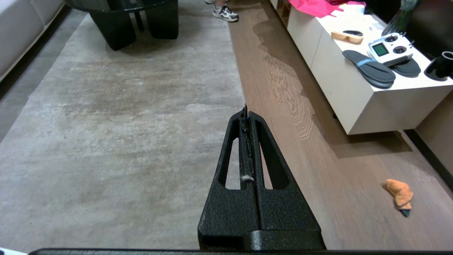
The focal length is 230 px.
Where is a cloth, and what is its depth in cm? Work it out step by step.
Position in the image: (399, 191)
Opposite edges: (394, 197), (410, 189)
Size in pixels = sqrt((410 - 394)^2 + (197 - 189)^2) = 18 px
True size ≈ 8.1 cm
Distance = focal length * true size / size in pixels = 230 * 8.1 / 18 = 103.5 cm
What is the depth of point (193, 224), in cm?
98.8
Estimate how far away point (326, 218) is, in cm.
100.4
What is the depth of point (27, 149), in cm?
123.6
